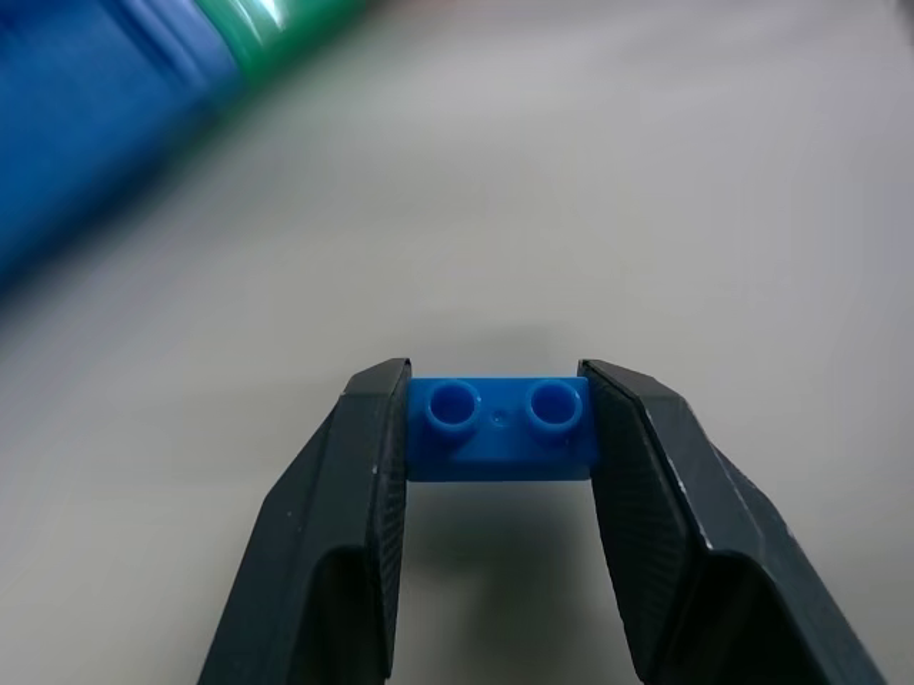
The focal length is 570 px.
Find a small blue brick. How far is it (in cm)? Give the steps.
Position in the image: (474, 428)
Opposite edges: (501, 379), (502, 480)
Size in pixels = sqrt((502 - 501)^2 + (480 - 379)^2) = 101 px
True size ≈ 1.7 cm
Depth = focal length * true size / size in pixels = 570 * 1.7 / 101 = 9.6 cm
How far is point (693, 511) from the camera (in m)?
0.061
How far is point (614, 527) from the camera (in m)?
0.081
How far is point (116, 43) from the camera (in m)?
0.122
